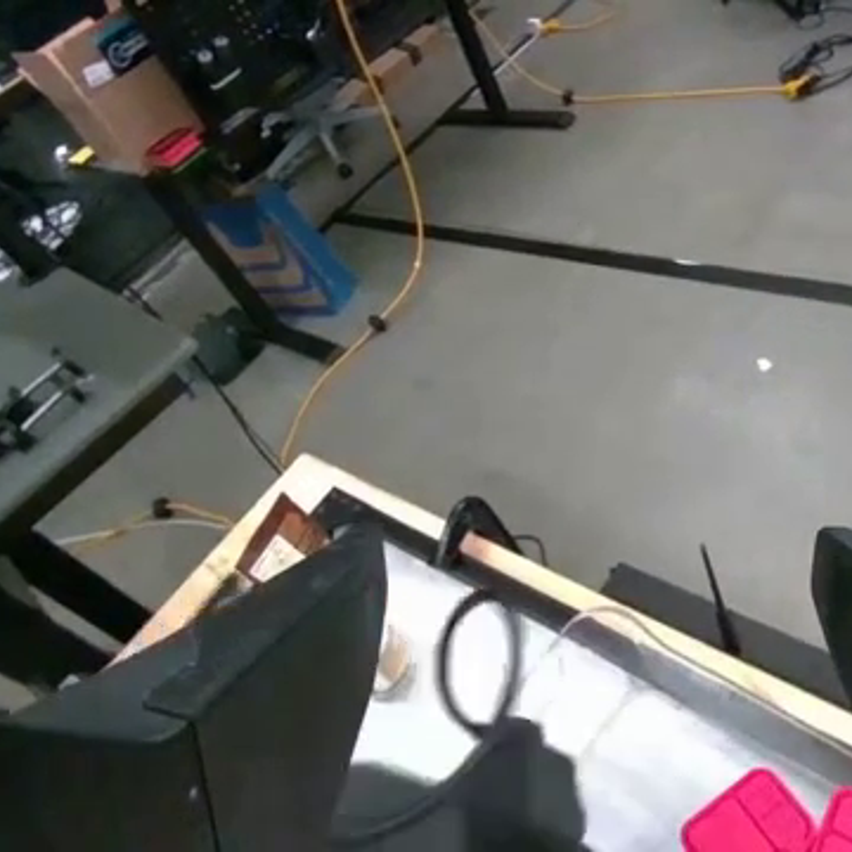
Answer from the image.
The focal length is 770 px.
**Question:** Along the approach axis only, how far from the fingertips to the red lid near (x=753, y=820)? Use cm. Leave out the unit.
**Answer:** 22.6

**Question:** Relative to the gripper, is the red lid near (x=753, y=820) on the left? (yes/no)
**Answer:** No.

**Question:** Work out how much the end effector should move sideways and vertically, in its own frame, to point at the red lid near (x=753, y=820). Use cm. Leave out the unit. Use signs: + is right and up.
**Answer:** (11.4, -29.7)

